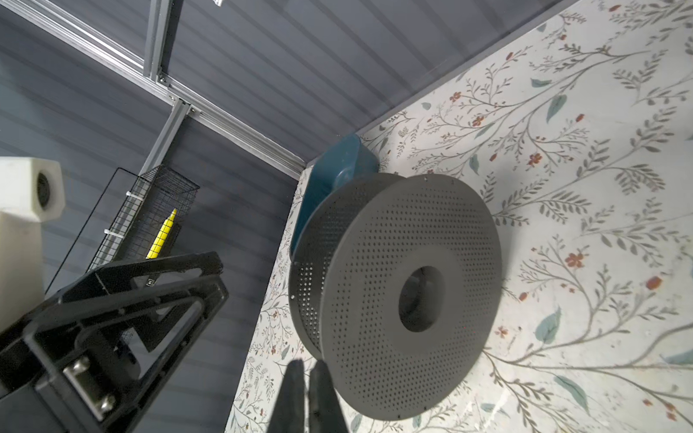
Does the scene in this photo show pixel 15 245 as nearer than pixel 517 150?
Yes

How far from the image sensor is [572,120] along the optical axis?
0.334 metres

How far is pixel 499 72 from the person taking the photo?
434 millimetres

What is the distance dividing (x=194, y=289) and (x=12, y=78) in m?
0.777

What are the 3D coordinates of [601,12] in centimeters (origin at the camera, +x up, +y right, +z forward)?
(21.0, 27.5, 35.7)

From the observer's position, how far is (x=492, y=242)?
0.289 m

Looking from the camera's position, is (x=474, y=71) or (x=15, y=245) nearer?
(x=15, y=245)

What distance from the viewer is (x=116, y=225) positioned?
57.9cm

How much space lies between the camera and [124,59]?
631 mm

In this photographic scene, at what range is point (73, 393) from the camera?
10.9cm

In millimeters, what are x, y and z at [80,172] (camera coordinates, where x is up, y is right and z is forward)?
(90, -583, 562)

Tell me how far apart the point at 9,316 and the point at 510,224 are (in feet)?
1.329

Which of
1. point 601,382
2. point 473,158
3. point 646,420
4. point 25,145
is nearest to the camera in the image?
point 646,420

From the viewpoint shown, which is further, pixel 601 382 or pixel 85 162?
pixel 85 162

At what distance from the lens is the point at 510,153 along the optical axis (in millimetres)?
371

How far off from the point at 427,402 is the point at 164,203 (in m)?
0.665

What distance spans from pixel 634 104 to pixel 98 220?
33.50 inches

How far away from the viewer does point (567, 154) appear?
1.063ft

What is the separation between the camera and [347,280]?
8.34 inches

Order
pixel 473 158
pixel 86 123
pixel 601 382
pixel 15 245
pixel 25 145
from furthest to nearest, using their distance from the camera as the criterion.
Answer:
pixel 86 123
pixel 25 145
pixel 473 158
pixel 601 382
pixel 15 245

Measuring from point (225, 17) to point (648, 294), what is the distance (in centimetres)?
66.3

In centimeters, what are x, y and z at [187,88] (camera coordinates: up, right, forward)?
(31.5, -41.9, 70.9)

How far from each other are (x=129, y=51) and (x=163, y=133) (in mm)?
195
